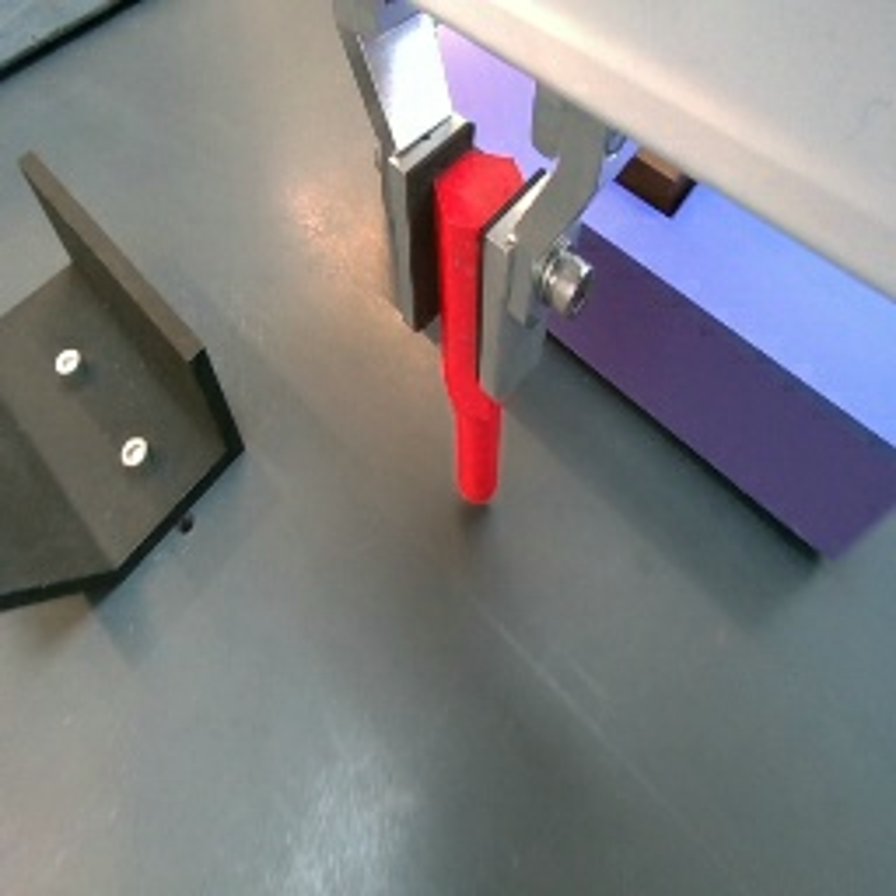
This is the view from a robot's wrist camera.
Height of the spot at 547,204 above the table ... 117 millimetres
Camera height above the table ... 188 millimetres
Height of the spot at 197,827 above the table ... 0 millimetres
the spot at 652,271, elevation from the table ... 53 millimetres
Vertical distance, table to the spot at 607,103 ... 146 millimetres
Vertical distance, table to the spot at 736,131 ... 151 millimetres
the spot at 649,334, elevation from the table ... 33 millimetres
